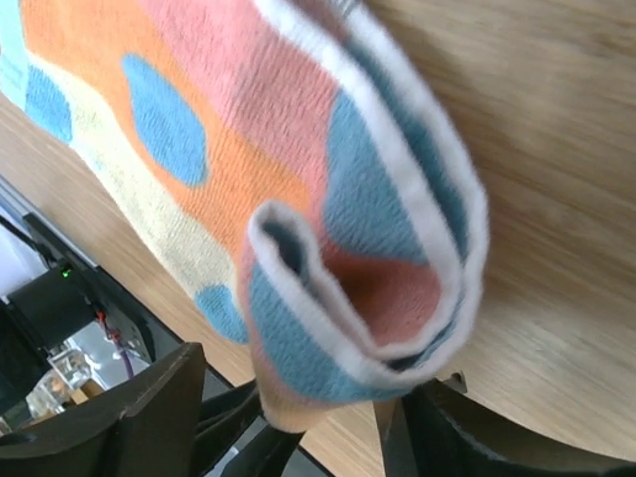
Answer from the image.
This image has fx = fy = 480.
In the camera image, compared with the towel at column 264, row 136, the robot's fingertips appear lower.
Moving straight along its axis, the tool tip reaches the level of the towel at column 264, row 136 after 1.2 inches.
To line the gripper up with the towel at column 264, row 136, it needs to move 0.2 inches to the left.
